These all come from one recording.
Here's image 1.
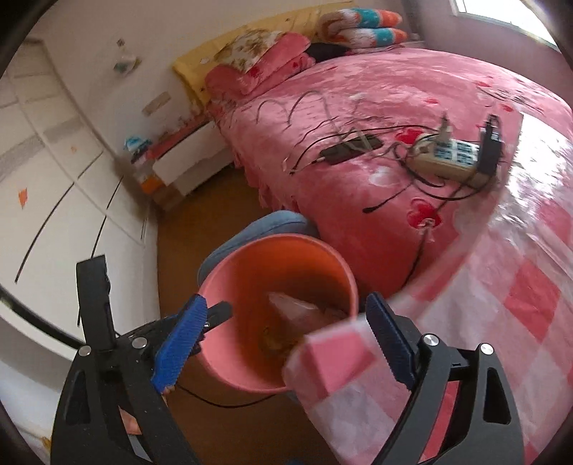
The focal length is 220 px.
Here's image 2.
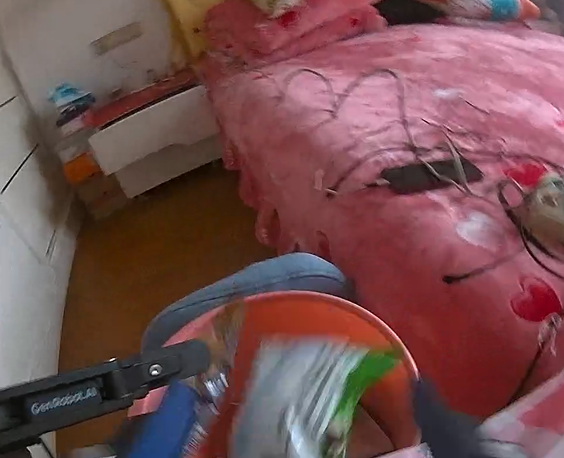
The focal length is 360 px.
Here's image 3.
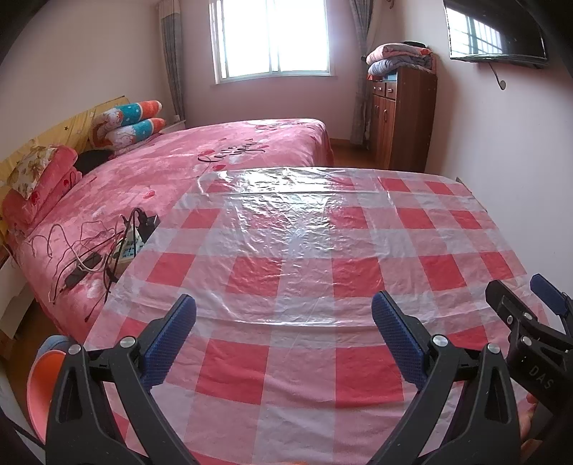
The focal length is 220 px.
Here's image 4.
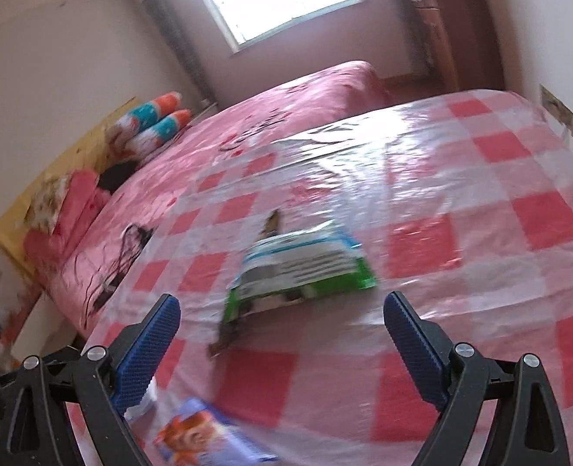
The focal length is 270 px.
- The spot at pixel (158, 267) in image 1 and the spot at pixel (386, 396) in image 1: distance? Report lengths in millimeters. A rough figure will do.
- 1477mm
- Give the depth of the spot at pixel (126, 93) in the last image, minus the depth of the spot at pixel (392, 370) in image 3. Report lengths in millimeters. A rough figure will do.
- 1962mm
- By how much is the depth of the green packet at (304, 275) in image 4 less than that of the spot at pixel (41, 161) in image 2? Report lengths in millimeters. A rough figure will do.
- 1306mm
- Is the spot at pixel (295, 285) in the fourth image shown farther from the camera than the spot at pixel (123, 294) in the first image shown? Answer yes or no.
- No
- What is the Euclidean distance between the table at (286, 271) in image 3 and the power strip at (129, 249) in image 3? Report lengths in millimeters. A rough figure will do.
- 381mm
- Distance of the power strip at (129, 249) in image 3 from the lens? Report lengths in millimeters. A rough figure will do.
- 403mm
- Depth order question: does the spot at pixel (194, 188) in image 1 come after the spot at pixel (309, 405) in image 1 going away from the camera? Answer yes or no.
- Yes
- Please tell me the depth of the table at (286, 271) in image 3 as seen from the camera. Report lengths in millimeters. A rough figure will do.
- 242mm
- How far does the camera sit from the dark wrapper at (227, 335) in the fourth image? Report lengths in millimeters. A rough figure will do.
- 200mm
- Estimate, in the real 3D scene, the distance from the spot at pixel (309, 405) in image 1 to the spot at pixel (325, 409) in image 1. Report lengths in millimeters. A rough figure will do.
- 18mm
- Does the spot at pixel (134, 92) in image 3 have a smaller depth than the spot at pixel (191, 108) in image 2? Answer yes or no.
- No
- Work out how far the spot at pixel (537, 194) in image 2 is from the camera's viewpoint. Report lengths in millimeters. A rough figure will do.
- 335mm
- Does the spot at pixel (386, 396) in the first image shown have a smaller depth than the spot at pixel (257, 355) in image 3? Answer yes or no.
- Yes
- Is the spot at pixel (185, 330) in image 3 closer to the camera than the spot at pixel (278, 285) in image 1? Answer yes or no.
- Yes
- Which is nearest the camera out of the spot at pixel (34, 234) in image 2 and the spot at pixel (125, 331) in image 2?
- The spot at pixel (125, 331) in image 2
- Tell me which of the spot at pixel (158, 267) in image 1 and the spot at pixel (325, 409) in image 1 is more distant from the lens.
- The spot at pixel (158, 267) in image 1
